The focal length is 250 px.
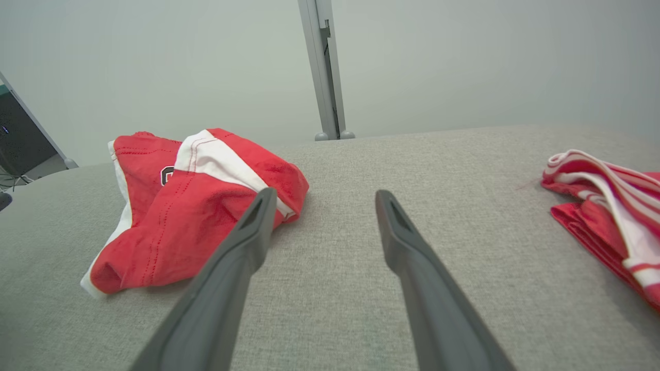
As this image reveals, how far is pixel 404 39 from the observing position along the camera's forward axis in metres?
0.53

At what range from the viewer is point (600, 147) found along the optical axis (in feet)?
0.89

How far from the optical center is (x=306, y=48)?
22.46 inches

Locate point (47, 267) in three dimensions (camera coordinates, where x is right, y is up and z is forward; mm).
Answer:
(-282, -87, 237)

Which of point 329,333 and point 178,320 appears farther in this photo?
point 329,333

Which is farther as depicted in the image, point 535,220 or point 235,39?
point 235,39

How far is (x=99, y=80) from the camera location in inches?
26.93

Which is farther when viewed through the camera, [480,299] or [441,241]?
[441,241]

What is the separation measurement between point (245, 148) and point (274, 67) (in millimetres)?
479

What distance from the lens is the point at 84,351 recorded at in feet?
0.53

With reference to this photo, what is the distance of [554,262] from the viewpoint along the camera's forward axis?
0.17m

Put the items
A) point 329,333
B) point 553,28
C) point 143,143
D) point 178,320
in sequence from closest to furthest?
point 178,320 < point 329,333 < point 143,143 < point 553,28

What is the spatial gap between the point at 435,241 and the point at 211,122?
69.4cm

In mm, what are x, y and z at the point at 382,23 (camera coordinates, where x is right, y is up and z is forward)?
(113, 329, 518)

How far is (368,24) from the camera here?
1.713 ft

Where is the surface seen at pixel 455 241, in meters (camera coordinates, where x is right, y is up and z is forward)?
(0.097, -0.046, 0.190)

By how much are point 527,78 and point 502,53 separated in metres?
0.08

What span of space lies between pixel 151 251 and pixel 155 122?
728 mm

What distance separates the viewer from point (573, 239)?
17.6 cm

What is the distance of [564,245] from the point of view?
17.4 cm

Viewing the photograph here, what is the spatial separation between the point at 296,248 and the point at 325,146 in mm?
202

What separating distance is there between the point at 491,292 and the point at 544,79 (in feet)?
1.94

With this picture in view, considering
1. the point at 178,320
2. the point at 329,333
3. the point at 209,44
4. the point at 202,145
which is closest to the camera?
the point at 178,320
